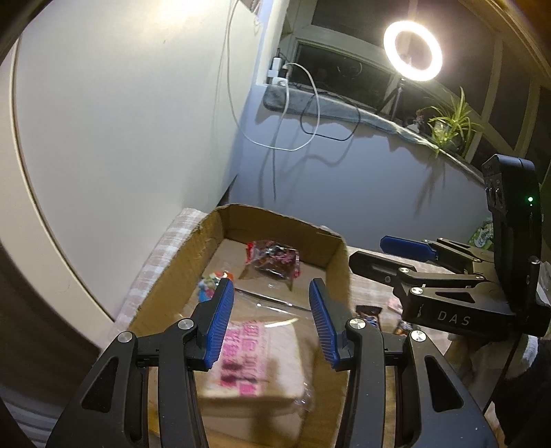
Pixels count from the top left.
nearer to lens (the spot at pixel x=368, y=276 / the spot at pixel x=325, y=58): the spot at pixel x=368, y=276
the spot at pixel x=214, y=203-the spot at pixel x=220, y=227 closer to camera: the spot at pixel x=220, y=227
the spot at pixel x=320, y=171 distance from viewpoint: 68.6 cm
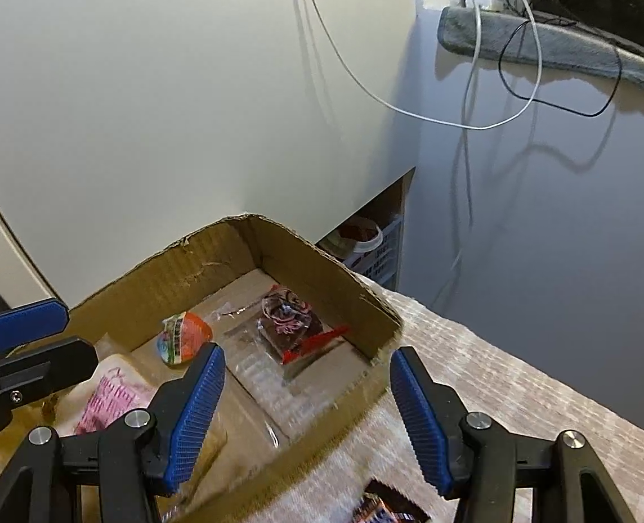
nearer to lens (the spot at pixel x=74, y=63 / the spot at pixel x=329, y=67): the spot at pixel x=74, y=63
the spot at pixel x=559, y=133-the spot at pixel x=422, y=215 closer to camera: the spot at pixel x=559, y=133
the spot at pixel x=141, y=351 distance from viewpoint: 24.8 cm
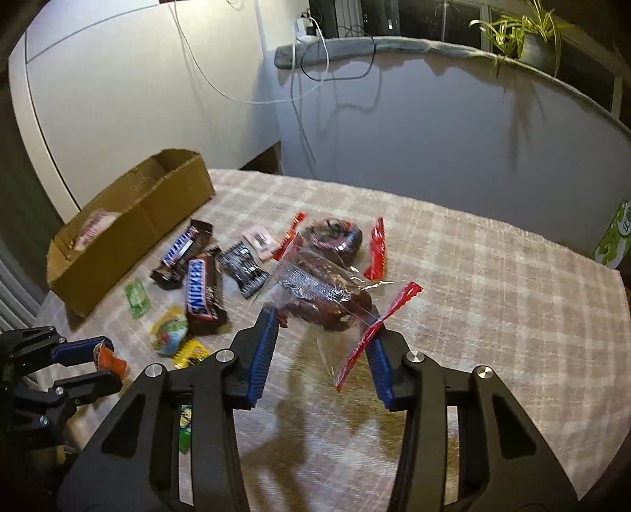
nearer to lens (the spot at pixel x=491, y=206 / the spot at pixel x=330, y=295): the spot at pixel x=330, y=295
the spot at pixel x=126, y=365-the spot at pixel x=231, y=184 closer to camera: the spot at pixel x=126, y=365
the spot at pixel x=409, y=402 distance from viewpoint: 6.3 cm
